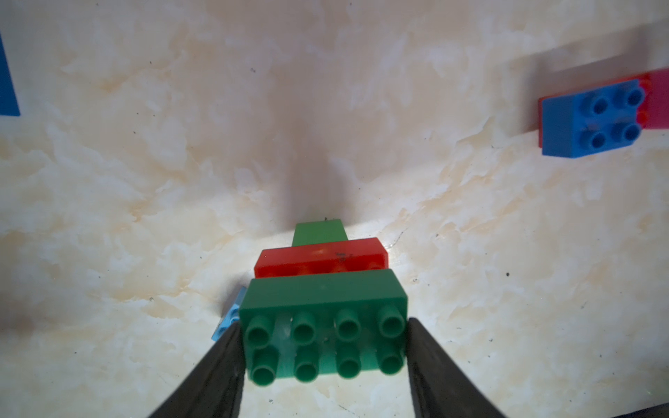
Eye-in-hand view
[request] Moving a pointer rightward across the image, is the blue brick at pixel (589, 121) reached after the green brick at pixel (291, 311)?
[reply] yes
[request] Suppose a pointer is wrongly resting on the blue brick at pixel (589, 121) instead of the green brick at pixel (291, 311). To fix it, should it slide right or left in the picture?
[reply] left
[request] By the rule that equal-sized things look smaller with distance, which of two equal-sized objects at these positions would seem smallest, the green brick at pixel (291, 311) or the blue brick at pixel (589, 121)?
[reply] the blue brick
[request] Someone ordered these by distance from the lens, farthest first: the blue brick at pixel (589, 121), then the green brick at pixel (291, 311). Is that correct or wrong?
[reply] correct
